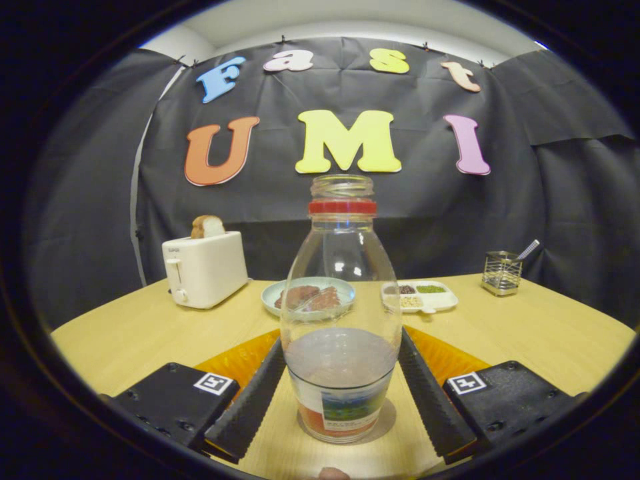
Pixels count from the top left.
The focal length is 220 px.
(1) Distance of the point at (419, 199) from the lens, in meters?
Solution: ~0.623 m
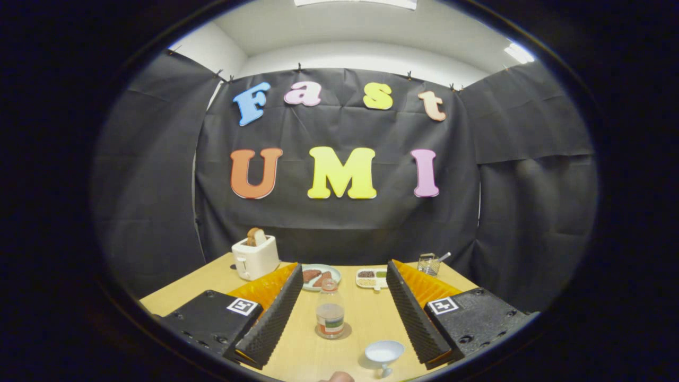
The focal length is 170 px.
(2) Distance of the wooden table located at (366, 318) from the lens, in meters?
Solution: ~0.369 m
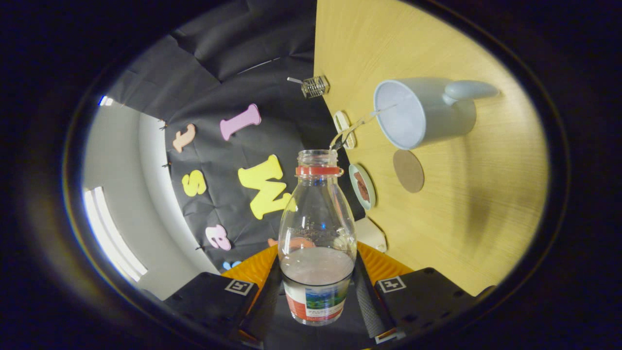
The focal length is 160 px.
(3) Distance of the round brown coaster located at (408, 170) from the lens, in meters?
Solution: ~0.284 m
